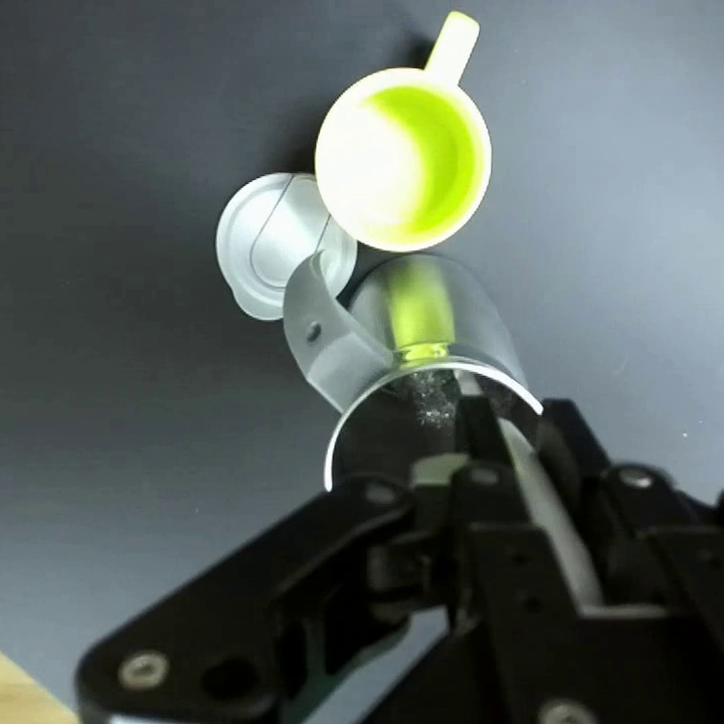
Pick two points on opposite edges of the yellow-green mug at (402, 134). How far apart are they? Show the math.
Real size ≈ 8.2 cm
Edge pixels: (317, 143), (486, 126)
Apparent size = √((486 - 317)² + (143 - 126)²) = 170 px
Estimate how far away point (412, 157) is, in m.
0.43
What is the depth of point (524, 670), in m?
0.07
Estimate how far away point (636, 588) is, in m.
0.11
